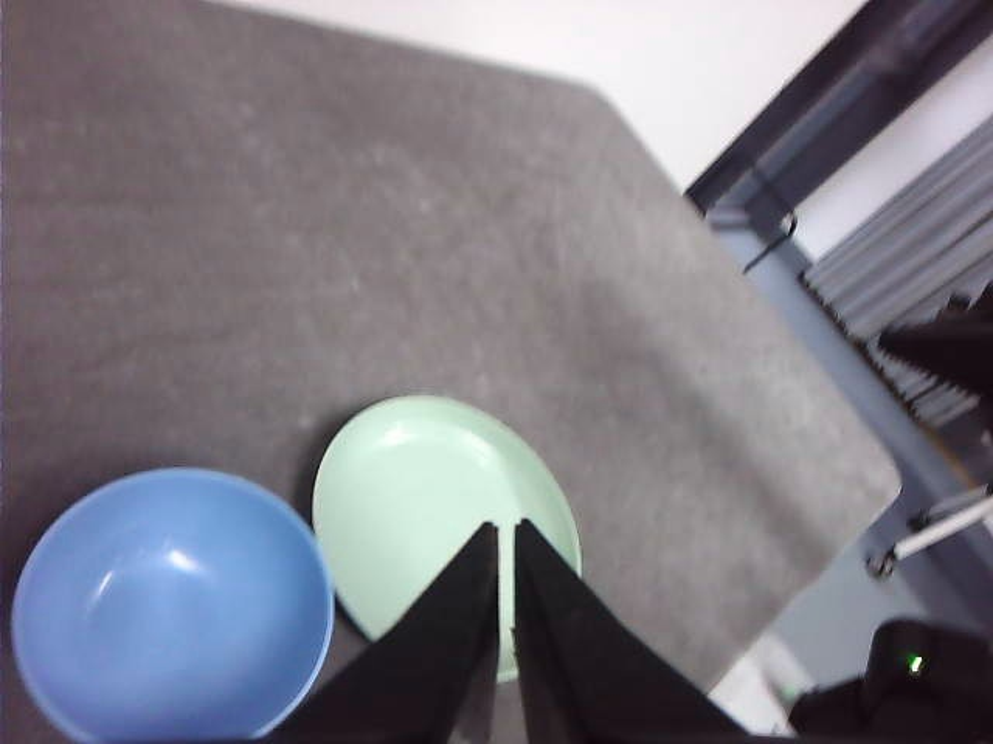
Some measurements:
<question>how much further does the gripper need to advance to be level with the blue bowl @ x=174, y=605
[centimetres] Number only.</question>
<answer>20.2</answer>
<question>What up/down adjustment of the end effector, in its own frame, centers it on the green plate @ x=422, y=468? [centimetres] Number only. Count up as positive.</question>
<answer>-17.2</answer>
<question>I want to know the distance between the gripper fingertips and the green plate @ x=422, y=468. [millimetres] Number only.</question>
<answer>392</answer>
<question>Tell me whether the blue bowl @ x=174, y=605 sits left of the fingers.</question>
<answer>yes</answer>
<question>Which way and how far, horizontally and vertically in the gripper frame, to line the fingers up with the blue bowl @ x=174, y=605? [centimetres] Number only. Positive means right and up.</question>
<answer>-17.7, -17.4</answer>
